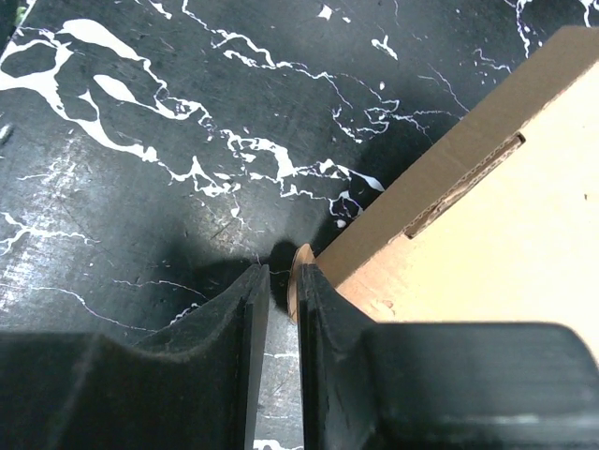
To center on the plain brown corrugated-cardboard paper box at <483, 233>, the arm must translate right.
